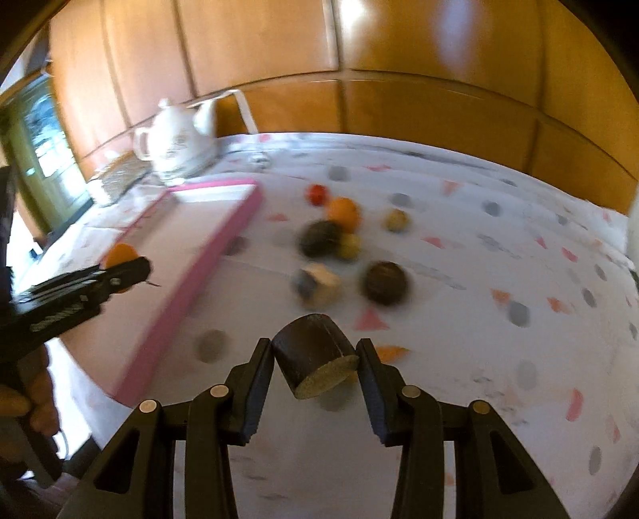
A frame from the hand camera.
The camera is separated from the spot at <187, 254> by 10.3 inches.
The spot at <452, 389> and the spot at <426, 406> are 4.2 inches apart.
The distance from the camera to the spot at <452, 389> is 5.7 inches.
